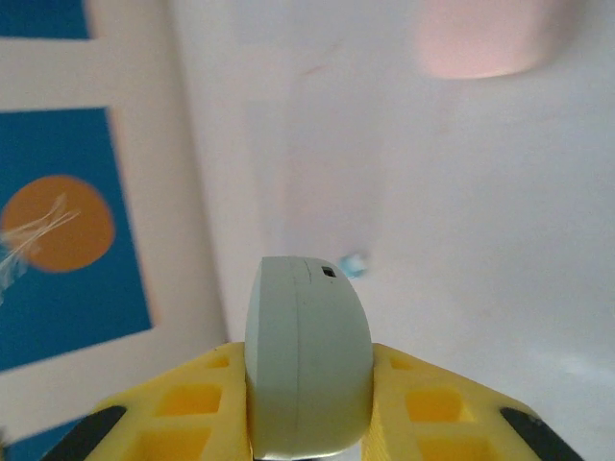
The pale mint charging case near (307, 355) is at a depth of 73 millimeters.
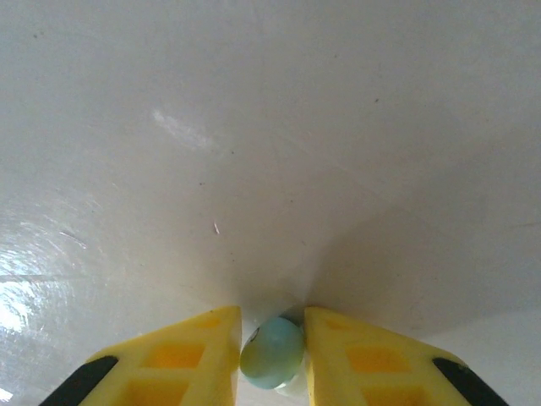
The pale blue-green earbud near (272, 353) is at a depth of 81 millimeters.
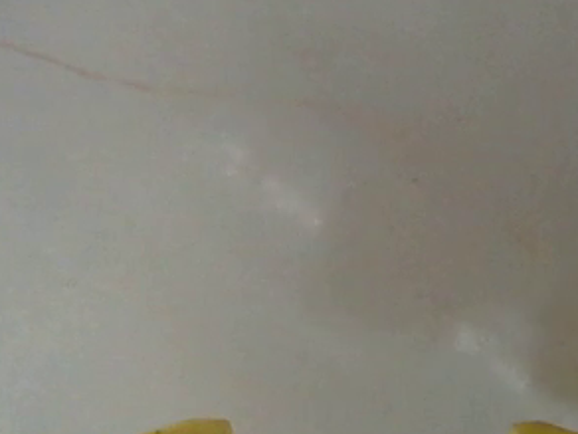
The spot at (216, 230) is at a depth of 111 millimeters.
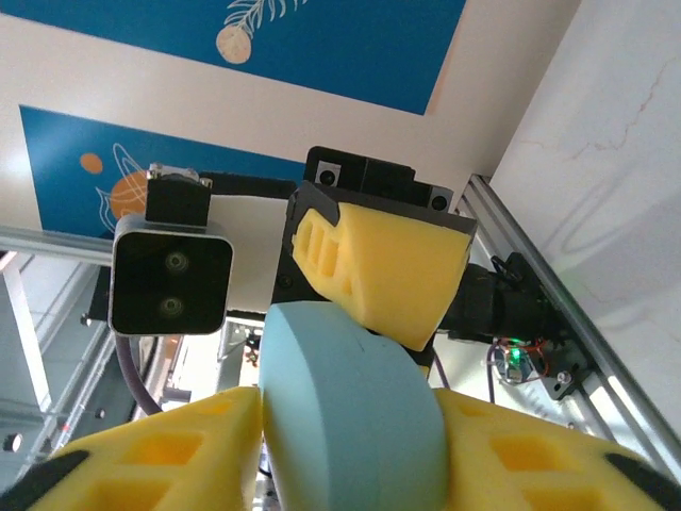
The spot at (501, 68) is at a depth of 637 millimeters.
